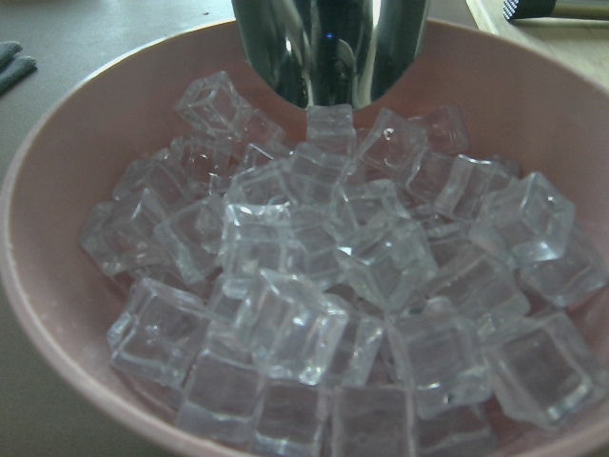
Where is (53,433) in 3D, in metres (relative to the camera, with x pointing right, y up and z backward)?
(-0.098, -0.079, -0.172)

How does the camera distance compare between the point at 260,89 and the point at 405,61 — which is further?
the point at 260,89

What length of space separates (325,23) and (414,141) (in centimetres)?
7.2

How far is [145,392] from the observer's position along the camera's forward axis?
12.9 centimetres

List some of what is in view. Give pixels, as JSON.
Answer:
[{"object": "ice cubes", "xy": [324, 285]}]

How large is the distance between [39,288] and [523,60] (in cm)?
19.5

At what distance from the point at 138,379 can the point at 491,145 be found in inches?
6.84

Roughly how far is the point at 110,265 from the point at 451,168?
0.472ft

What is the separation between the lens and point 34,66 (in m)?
0.375

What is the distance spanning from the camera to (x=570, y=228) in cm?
15.0

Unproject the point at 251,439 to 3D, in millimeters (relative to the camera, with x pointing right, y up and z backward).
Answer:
(-15, -57, -122)

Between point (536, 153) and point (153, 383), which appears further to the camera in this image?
point (536, 153)

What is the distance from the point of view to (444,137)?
0.205 m

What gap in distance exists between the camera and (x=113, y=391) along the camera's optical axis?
0.087m

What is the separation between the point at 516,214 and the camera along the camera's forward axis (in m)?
0.149

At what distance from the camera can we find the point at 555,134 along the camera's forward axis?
0.180 metres

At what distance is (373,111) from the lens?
0.731 ft

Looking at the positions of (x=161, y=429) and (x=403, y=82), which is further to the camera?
(x=403, y=82)
